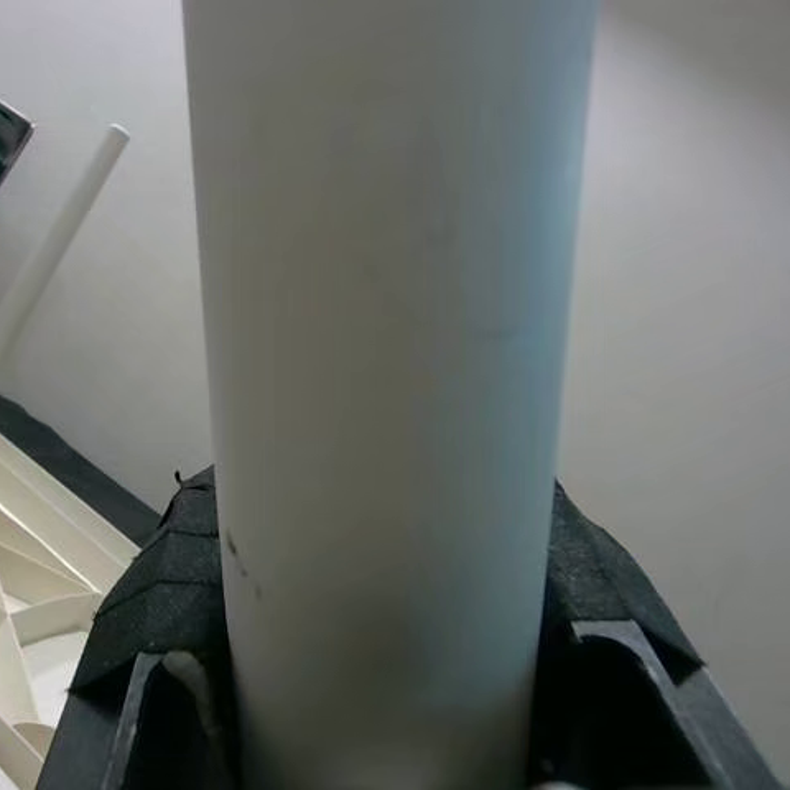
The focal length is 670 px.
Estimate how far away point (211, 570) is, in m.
0.068
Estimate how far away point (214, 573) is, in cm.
6.7
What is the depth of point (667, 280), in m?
0.841
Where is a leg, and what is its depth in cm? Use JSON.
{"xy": [387, 328], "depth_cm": 5.3}
